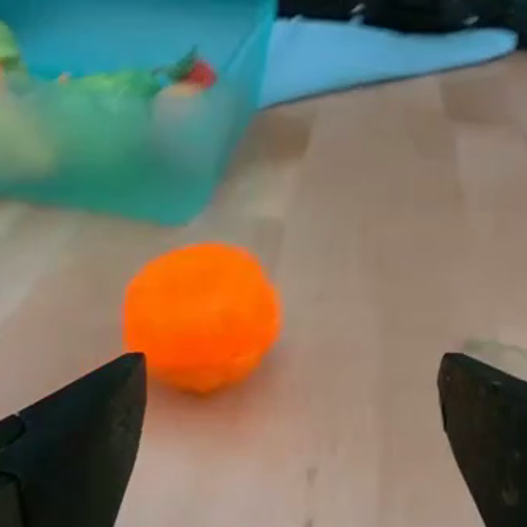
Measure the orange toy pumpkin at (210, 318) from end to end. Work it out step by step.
True size ≈ 4.8 cm
Endpoints: (124, 318), (279, 318)
Size in pixels = 279 - 124 = 155 px
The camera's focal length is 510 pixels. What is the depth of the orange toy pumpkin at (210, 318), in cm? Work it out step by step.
Depth = focal length × true size / size in pixels = 510 × 4.8 / 155 = 15.8 cm
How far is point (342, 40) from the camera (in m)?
0.464
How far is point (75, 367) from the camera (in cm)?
17.8
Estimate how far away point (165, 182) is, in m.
0.228
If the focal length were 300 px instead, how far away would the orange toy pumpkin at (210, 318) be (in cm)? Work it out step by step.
Depth = focal length × true size / size in pixels = 300 × 4.8 / 155 = 9.3 cm
